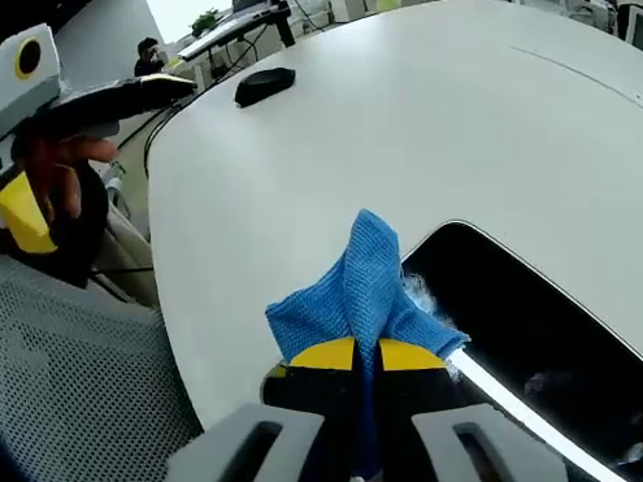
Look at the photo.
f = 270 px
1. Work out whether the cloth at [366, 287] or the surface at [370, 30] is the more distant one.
the surface at [370, 30]
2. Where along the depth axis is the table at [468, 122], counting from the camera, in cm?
20.3 cm
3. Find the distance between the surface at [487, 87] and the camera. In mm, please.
227 mm
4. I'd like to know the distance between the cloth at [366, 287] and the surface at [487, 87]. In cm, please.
27.7 cm
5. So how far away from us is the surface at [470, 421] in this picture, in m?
0.050 m
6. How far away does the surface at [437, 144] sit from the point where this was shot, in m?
0.198 m
